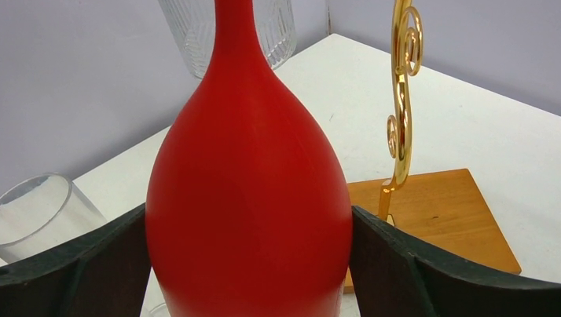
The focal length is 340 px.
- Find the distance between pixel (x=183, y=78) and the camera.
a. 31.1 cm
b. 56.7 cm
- b
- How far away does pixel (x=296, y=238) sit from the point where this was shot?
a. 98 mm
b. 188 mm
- a
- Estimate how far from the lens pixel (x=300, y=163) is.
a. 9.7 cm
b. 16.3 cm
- a
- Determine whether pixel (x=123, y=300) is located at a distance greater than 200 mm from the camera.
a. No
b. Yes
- a
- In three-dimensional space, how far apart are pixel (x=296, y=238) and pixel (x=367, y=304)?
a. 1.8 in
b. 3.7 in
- a
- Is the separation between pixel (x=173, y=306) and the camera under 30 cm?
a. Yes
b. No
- a
